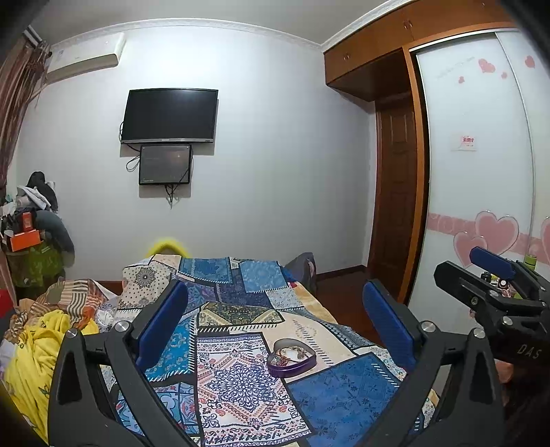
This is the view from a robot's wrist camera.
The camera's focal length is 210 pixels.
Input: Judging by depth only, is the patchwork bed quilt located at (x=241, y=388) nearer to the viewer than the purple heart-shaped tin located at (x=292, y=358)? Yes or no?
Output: yes
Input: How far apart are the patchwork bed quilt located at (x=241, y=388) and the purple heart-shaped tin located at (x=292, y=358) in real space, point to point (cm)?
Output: 12.6
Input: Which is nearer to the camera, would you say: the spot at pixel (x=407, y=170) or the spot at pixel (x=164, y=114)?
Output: spot at pixel (x=164, y=114)
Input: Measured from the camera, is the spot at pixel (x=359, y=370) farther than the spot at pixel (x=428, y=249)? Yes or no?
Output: no
